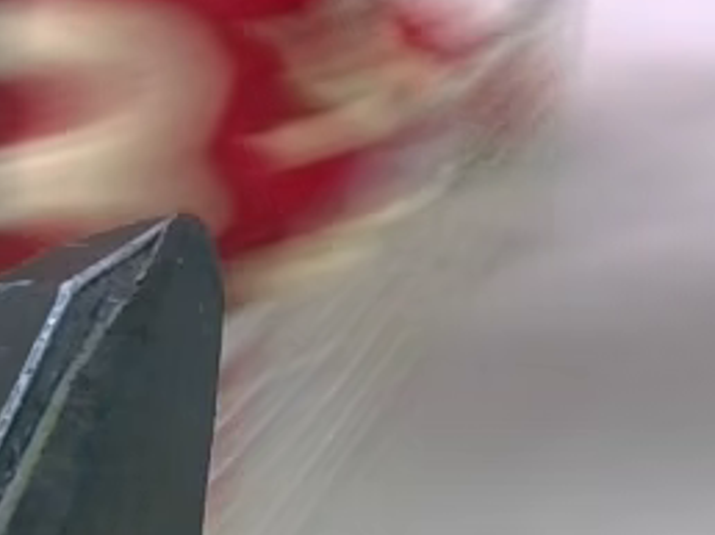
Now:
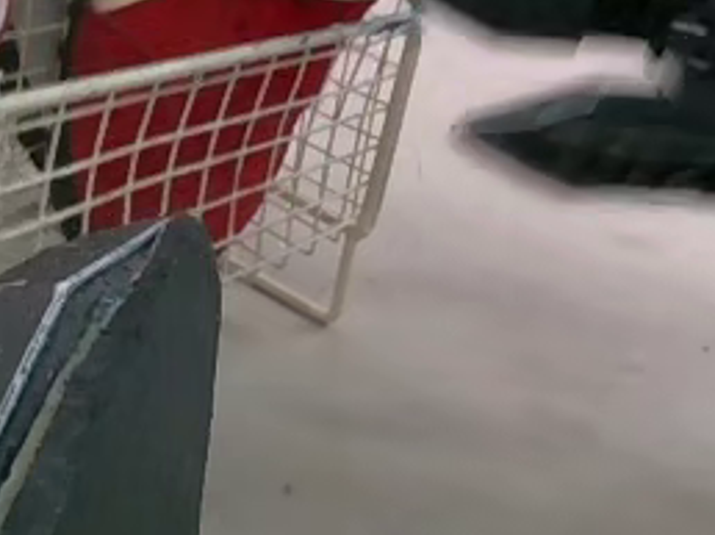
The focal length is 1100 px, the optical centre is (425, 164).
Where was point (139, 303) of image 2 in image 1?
on the gripper
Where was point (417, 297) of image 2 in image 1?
[533, 227]
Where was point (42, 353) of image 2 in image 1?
on the gripper
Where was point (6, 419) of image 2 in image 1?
on the gripper
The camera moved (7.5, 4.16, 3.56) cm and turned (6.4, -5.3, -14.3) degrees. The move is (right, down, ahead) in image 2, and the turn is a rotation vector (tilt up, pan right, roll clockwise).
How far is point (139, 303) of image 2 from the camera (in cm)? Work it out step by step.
In image 1: it moves with the camera, so can't triangulate
Estimated depth ~ 7.7 cm
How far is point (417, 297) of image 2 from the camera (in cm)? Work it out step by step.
In image 1: (533, 227)
Lens distortion: small
Corrected for the turn = (533, 227) rotated by (-6.4, 5.3, 14.3) degrees = (603, 390)
Parallax in x = 603 - 417 = 186 px
Pixels from centre = 603 - 425 = 178 px
Depth = (focal length * move right - pixels from centre * move ahead) / parallax = (1100 * 7.5 - 178 * 3.56) / 186 = (8250 - 633.68) / 186 = 7616.32 / 186 = 40.9 cm
